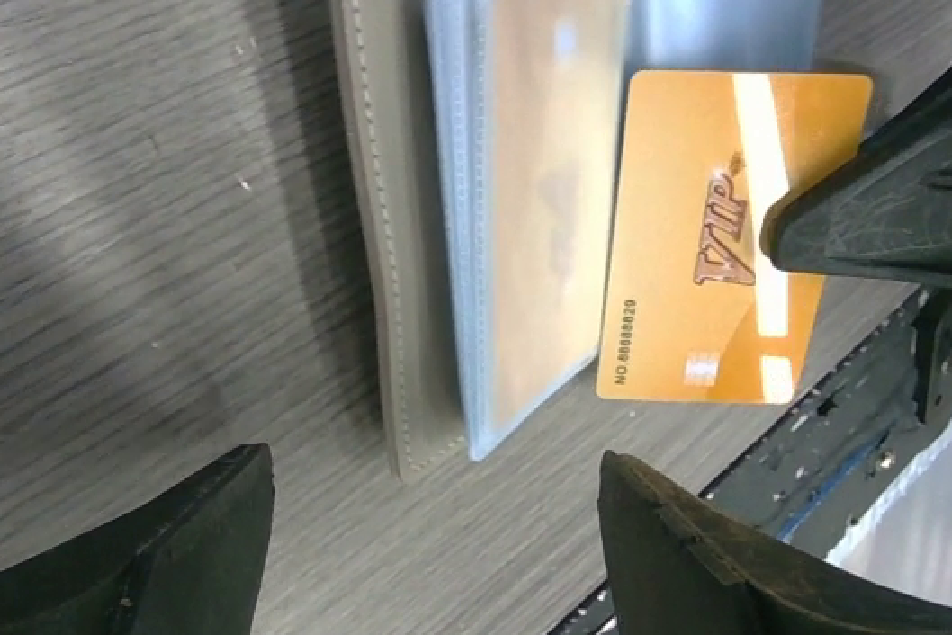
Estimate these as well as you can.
Distance from the jaw tips to the gold VIP credit card at (x=740, y=137) along the approach axis?
73 millimeters
Relative to the hand, does the gold VIP credit card at (x=740, y=137) fall on the left or right?
Right
